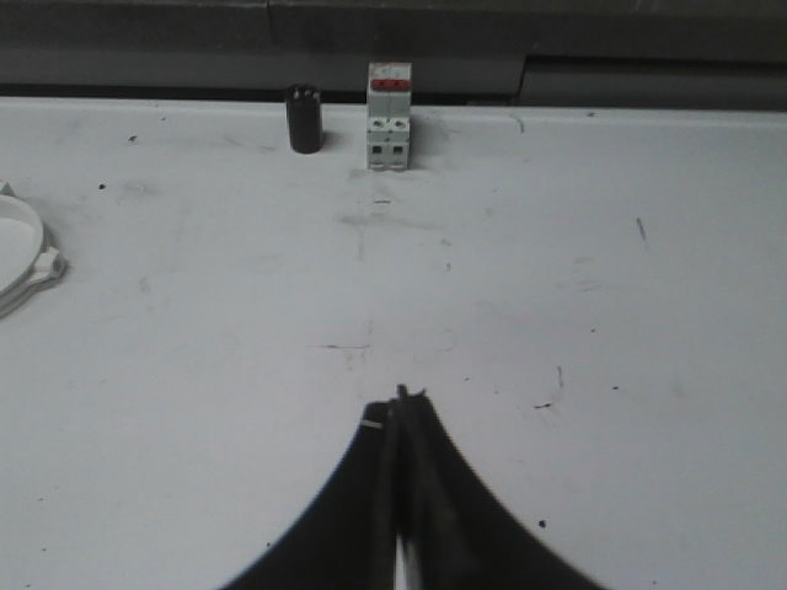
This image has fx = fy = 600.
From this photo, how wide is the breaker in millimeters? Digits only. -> 33
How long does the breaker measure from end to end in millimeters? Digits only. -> 85
